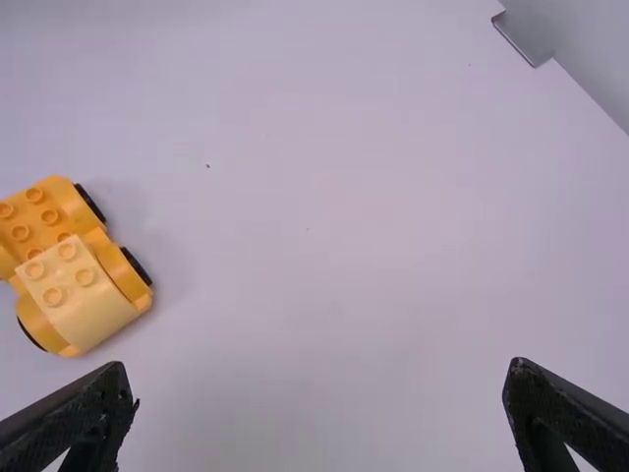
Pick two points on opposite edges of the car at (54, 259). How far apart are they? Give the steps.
Physical span ≈ 9.5 cm
Edge pixels: (10, 196), (109, 337)
Apparent span = sqrt((109 - 10)^2 + (337 - 196)^2) = 172 px
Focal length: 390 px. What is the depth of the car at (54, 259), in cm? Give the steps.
Distance = focal length * physical span / apparent span = 390 * 9.5 / 172 = 21.5 cm
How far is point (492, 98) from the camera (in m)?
0.334
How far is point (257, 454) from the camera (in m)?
0.212
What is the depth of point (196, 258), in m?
0.239
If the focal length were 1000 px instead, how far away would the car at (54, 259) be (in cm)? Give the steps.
Distance = focal length * physical span / apparent span = 1000 * 9.5 / 172 = 55.2 cm
